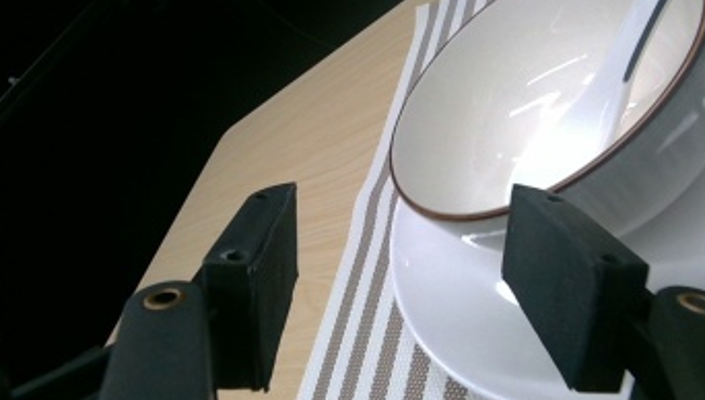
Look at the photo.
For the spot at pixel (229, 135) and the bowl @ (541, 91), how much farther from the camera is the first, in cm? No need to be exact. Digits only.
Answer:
59
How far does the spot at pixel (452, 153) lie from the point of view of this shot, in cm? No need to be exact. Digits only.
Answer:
19
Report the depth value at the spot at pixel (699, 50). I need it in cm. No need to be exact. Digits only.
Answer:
10
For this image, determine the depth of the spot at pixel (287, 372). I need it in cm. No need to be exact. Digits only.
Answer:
28
